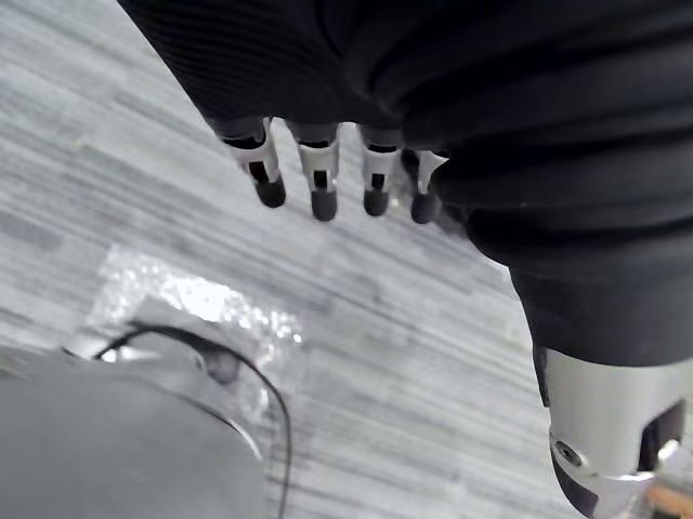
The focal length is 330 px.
From where the picture was taken, the surface at column 101, row 72 is about 20in away.
The surface at column 245, row 274 and the surface at column 157, row 231 are 6in apart.
The range from the camera to the surface at column 245, row 274 is 21in.
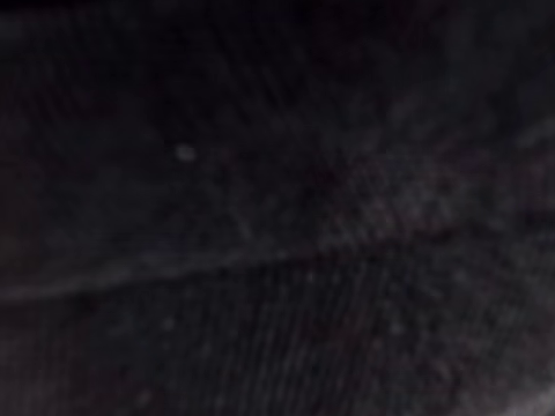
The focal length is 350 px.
The surface at column 534, row 363 and the surface at column 553, row 231 are 1in apart.
The range from the camera to the surface at column 302, row 377 is 2in.
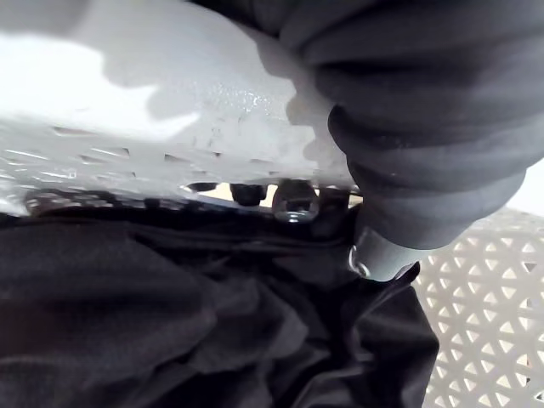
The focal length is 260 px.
The surface at column 167, row 119 and the surface at column 327, row 286 are 4in apart.
The range from the camera to the surface at column 113, row 156 is 3in.
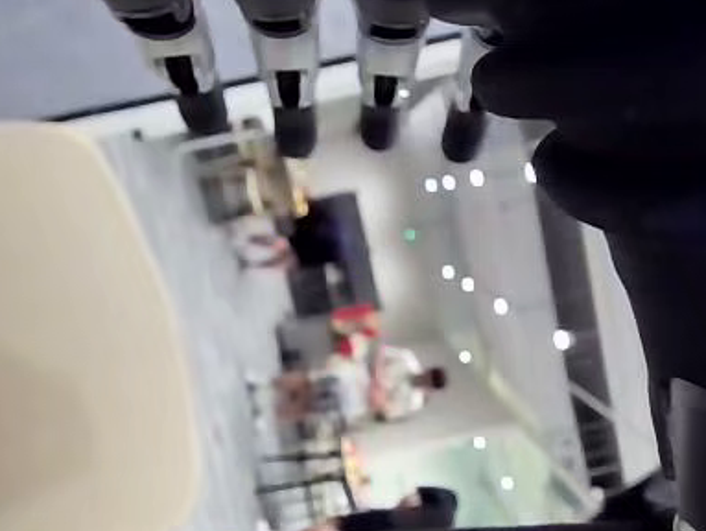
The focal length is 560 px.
The surface at column 61, row 8 and the surface at column 581, row 198 are 20in apart.
The range from the camera to the surface at column 87, row 522 is 18in.
